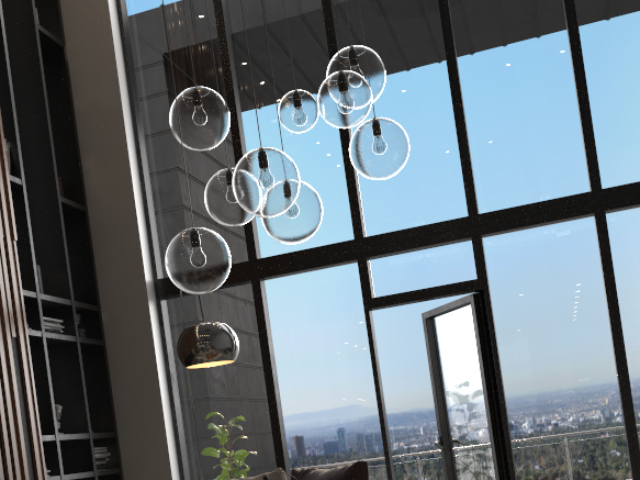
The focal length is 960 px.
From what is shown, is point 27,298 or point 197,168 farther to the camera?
point 197,168

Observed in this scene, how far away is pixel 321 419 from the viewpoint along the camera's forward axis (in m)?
7.41

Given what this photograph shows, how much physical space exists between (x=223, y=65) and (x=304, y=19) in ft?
2.36

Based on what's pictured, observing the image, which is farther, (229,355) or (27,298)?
(27,298)

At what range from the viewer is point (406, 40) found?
7.76 m

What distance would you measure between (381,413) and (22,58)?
3.88 m

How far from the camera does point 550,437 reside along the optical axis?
6984 millimetres

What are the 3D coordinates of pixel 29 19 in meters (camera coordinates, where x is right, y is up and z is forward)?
(-2.25, 1.67, 7.74)

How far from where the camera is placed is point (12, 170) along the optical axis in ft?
22.9

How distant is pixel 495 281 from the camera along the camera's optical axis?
7277 millimetres

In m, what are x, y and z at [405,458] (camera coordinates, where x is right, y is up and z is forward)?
(2.24, -5.59, 24.49)

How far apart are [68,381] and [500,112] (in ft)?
12.4

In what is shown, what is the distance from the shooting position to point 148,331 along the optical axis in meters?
7.60

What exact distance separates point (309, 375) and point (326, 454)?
0.64 m

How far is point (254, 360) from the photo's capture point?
25.0ft

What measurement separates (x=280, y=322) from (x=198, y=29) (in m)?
2.48

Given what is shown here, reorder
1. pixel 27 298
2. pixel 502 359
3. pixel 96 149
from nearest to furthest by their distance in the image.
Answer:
pixel 27 298
pixel 502 359
pixel 96 149

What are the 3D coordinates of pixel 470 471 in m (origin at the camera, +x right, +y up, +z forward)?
(1.19, -1.80, 7.45)

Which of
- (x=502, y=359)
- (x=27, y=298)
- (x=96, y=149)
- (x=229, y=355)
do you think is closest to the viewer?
(x=229, y=355)

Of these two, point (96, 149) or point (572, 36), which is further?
point (96, 149)

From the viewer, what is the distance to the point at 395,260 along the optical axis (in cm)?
748

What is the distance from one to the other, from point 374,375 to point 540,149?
2.01 metres

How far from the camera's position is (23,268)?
22.4 ft
